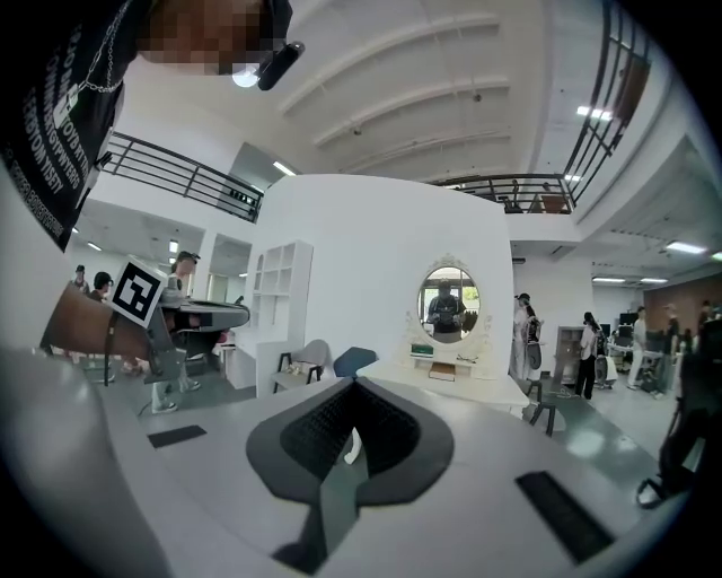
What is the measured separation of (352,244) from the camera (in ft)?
5.52

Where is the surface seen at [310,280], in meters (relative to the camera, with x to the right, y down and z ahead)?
(-0.563, -0.134, 1.956)

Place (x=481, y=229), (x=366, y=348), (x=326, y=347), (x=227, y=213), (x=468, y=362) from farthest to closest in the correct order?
(x=227, y=213) → (x=326, y=347) → (x=366, y=348) → (x=481, y=229) → (x=468, y=362)

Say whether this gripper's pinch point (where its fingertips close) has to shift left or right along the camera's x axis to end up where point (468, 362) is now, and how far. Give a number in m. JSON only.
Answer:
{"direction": "right", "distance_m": 0.711}

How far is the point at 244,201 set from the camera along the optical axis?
3.01 meters

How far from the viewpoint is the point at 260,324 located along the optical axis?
6.787ft

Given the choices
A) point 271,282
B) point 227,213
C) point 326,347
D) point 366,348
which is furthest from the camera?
point 227,213

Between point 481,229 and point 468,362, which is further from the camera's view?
point 481,229

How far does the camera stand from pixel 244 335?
1704 mm

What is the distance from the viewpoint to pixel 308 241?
2080 millimetres

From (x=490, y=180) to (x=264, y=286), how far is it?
162.54 inches

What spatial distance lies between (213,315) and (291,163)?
5126 millimetres

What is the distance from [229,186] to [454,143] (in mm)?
5645

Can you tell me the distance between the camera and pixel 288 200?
2.55m

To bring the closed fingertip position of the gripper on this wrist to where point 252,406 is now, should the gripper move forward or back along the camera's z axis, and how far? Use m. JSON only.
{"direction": "back", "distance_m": 0.041}

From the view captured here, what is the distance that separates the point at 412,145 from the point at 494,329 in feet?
17.09

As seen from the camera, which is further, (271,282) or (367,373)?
(271,282)

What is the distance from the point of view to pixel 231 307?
213mm

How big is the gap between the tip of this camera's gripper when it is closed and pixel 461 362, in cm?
115.9

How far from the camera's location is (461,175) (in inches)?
160.94

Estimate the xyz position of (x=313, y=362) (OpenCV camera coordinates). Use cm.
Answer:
(-44.5, 69.2, 156.4)

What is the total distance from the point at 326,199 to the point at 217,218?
2283mm

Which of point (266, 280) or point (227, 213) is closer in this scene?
point (266, 280)

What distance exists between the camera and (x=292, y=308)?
70.10 inches

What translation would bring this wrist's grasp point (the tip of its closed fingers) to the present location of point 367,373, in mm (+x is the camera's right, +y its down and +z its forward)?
(60, 451, 894)

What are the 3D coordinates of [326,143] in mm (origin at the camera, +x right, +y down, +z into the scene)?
(-935, -4313, 4004)

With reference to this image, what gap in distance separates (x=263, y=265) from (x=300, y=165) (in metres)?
3.55
